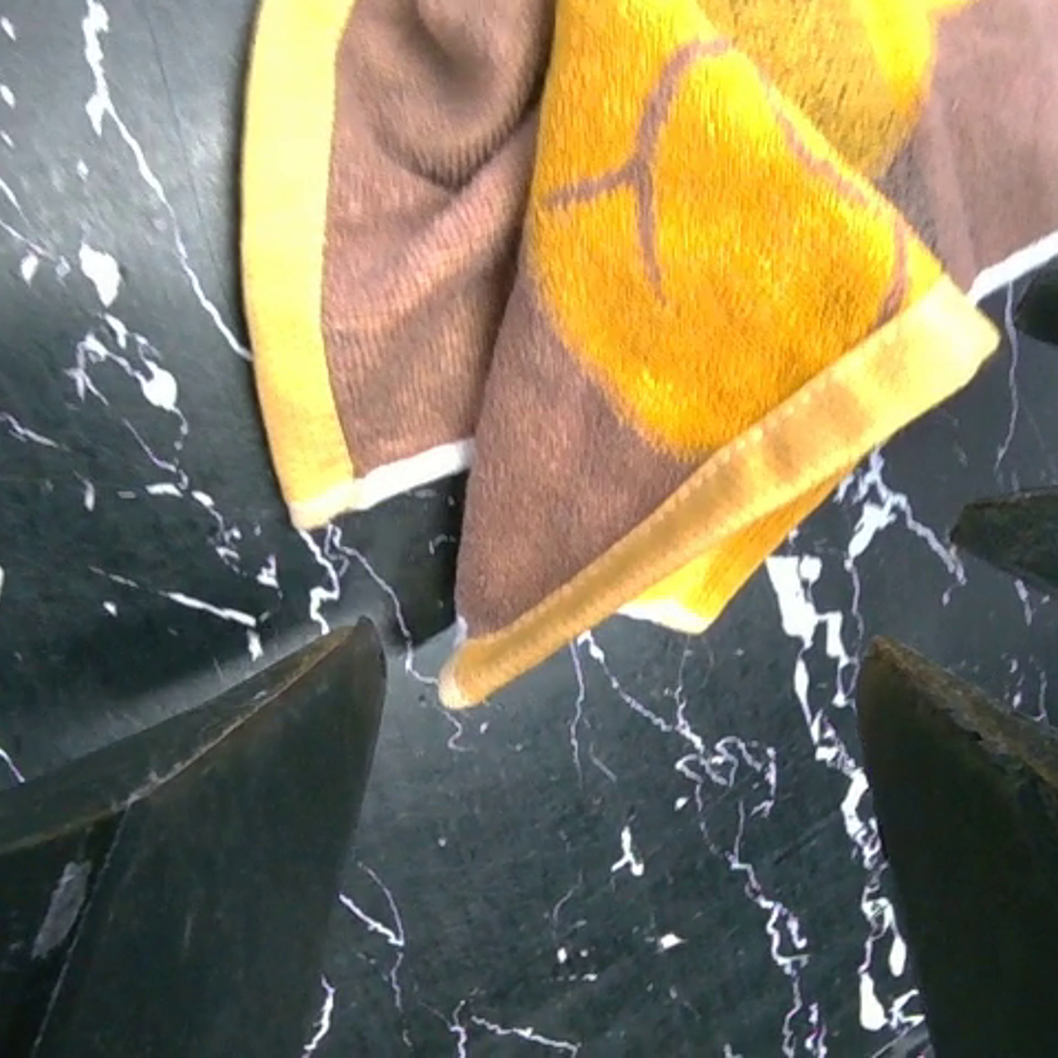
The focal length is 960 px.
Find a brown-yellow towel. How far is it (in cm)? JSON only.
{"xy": [633, 221], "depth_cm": 17.7}
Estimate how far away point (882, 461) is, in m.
0.272
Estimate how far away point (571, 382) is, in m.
0.186
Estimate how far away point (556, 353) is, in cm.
18.6
